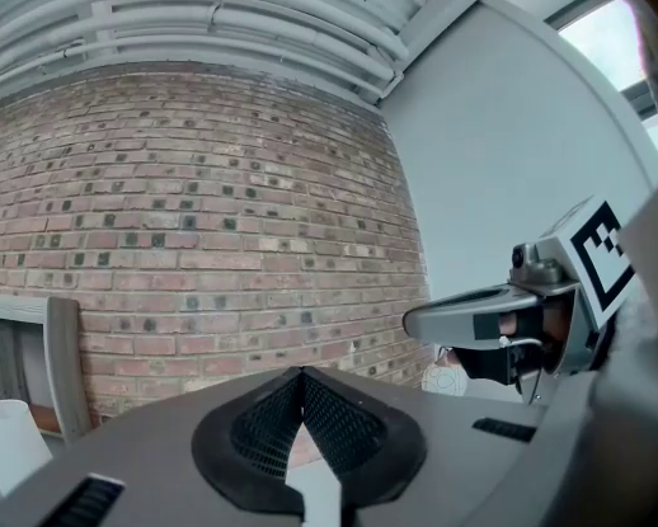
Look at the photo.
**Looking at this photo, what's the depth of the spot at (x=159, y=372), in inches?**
It's about 13.0 in away.

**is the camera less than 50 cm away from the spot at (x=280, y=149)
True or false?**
false

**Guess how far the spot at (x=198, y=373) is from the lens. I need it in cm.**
Somewhere near 38.3 cm.

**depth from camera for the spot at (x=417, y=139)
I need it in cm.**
Looks like 101.9 cm.

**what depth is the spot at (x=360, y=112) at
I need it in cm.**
Maybe 108.5 cm.

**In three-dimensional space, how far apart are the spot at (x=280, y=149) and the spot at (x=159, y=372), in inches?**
Somewhere around 33.7 in.

